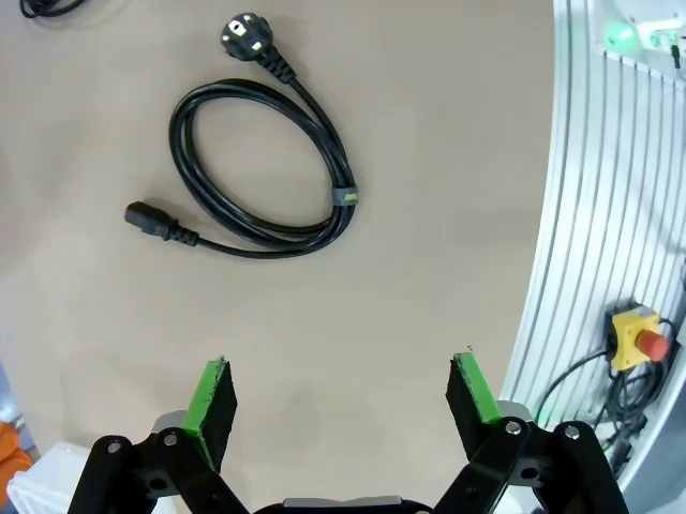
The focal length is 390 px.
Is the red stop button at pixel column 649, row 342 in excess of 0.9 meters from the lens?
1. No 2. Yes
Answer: 1
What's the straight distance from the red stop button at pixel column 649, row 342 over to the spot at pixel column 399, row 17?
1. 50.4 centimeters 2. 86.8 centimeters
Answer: 1
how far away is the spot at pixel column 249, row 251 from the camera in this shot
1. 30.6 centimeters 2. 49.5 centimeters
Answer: 1
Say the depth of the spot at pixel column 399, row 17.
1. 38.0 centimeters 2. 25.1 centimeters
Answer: 2
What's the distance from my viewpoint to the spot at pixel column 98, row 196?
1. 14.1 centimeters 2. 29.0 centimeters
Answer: 2
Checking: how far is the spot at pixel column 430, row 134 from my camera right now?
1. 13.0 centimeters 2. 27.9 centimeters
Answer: 2
